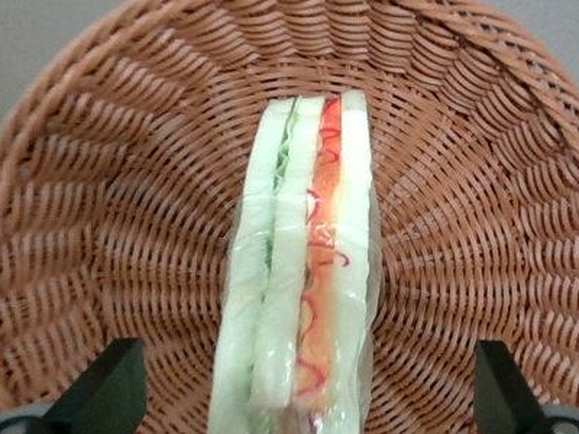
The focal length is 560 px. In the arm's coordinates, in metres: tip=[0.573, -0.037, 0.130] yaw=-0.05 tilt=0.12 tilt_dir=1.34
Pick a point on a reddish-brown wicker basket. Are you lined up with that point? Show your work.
Reddish-brown wicker basket: pixel (526, 178)
Spot straight below the gripper: (317, 325)
Error right in the image ≈ 0.098 m
Error up in the image ≈ 0.041 m
Image right, in the arm's axes = (cos(yaw), sin(yaw)) = (cos(-0.05), sin(-0.05)) = (0.999, -0.050)
Image up, in the arm's axes = (-sin(yaw), cos(yaw)) = (0.050, 0.999)
Move = error right × image right + error up × image up = 0.098 × (0.999, -0.050) + 0.041 × (0.050, 0.999) = (0.100, 0.036) m
Goal = tip + move = (0.573, -0.037) + (0.100, 0.036) = (0.673, -0.001) m
Length of the move = √(0.100² + 0.036²) = 0.106 m
Lined up (within 0.02 m)? 0.106 ≥ 0.02, so no
